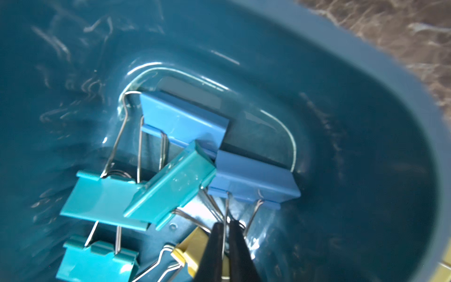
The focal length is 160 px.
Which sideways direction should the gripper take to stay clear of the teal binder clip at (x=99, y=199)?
right
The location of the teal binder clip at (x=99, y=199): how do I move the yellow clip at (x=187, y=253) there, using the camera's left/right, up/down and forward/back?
left 56 millimetres, up 32 millimetres, forward 1 millimetre
